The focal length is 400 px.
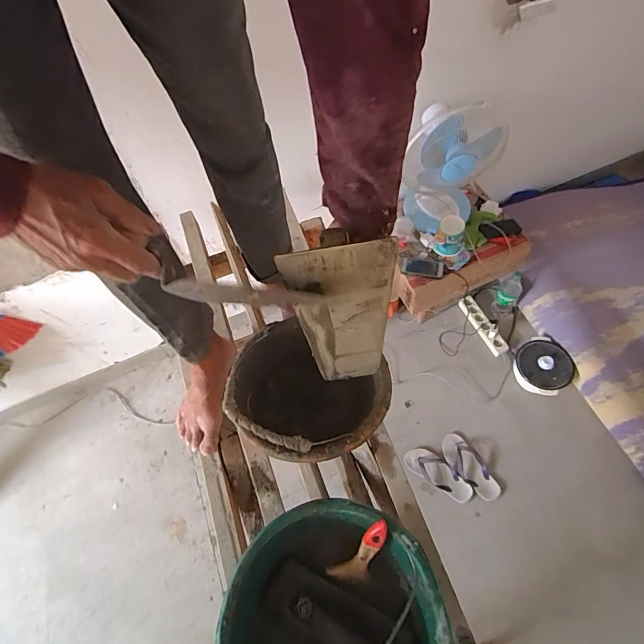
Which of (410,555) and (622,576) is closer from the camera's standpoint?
(410,555)

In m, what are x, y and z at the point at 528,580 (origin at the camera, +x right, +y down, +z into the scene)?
(0.664, 0.830, 1.289)

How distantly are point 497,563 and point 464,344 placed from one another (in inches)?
31.59

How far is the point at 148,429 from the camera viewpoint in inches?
65.13

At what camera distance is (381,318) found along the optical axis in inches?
18.94

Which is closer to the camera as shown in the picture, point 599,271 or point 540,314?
point 540,314

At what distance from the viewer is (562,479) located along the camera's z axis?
1.422m

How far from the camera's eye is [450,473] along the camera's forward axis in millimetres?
1436

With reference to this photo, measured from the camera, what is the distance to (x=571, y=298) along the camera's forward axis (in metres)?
1.594

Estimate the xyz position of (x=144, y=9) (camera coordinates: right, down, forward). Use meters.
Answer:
(-0.188, -0.331, 0.425)

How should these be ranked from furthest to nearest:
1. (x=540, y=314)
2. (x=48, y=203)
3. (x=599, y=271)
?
(x=599, y=271) > (x=540, y=314) > (x=48, y=203)

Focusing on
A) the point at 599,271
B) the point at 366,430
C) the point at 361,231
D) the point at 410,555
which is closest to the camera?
the point at 361,231

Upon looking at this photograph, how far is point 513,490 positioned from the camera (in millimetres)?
1432

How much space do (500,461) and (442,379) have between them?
14.33 inches

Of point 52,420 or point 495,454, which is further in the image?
point 52,420

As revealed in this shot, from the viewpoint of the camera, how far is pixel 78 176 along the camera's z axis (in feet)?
1.114

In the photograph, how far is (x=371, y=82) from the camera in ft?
1.030

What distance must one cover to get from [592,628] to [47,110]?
175.6cm

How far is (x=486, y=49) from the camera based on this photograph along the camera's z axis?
119.6 cm

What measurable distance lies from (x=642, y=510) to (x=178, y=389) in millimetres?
1769

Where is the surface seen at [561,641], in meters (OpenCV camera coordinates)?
(0.706, 0.943, 1.184)

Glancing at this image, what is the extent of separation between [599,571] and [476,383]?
69.4cm

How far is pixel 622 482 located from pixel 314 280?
1542mm
